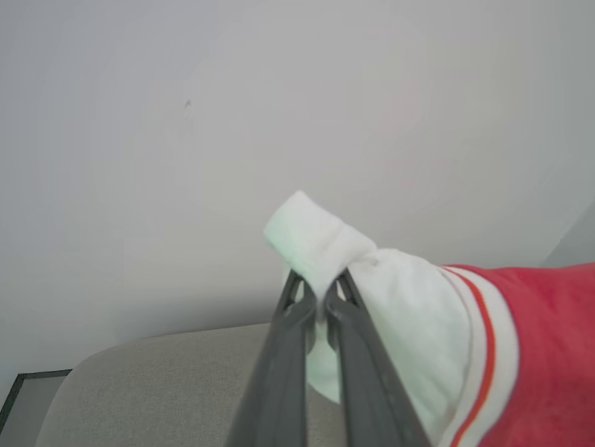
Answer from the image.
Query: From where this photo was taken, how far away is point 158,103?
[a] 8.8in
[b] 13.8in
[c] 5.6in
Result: [b] 13.8in
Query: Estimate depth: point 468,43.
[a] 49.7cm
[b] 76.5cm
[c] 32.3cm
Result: [c] 32.3cm
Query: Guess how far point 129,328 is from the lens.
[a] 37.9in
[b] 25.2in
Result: [b] 25.2in
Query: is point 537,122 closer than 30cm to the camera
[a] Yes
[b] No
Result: [b] No
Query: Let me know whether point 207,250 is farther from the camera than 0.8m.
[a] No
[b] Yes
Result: [a] No
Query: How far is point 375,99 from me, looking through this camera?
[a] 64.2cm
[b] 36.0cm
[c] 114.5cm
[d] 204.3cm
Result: [b] 36.0cm
